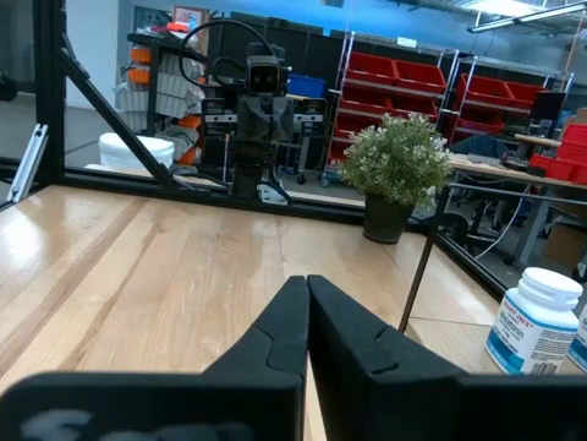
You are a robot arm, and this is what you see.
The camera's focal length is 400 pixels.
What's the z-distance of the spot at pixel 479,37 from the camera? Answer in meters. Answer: Close to 4.679 meters.
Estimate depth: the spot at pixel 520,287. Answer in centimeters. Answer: 32.7 centimeters.
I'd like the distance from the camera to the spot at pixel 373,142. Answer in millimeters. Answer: Its depth is about 639 millimeters.
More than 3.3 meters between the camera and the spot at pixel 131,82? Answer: No.
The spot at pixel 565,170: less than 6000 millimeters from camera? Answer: Yes.
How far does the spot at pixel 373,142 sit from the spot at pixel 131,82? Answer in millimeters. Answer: I'd say 2521 millimeters.
